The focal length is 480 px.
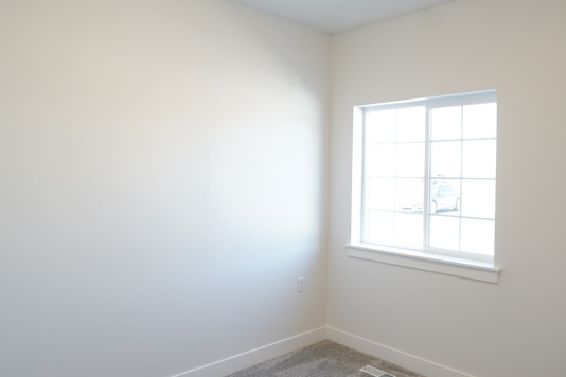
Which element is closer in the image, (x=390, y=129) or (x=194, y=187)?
(x=194, y=187)

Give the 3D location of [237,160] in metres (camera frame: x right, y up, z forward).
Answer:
(-0.31, 0.20, 3.30)

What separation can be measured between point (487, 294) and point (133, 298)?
216 centimetres

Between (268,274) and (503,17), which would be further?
(268,274)

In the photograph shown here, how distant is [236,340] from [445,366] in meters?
1.41

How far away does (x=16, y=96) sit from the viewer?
2.34m

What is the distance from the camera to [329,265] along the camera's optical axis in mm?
3973

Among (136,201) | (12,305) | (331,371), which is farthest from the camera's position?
(331,371)

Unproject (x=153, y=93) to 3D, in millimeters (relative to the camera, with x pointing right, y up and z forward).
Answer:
(-778, 570, 2848)

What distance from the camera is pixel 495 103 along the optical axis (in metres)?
3.03

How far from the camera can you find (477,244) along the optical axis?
317 cm

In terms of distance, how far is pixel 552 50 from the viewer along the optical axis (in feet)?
8.82

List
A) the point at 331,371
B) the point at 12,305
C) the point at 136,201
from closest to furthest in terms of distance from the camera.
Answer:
the point at 12,305 < the point at 136,201 < the point at 331,371

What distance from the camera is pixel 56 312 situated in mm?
2512

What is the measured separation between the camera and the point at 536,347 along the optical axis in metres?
2.78

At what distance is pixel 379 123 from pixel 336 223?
89 cm

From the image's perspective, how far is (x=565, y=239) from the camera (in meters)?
2.66

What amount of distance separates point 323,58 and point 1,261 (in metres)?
2.70

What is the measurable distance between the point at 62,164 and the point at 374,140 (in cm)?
233

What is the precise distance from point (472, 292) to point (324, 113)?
1756 mm

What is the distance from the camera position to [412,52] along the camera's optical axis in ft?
11.0

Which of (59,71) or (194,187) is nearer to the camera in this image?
(59,71)

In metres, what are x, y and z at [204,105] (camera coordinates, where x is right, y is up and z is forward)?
(-0.51, 0.54, 3.09)
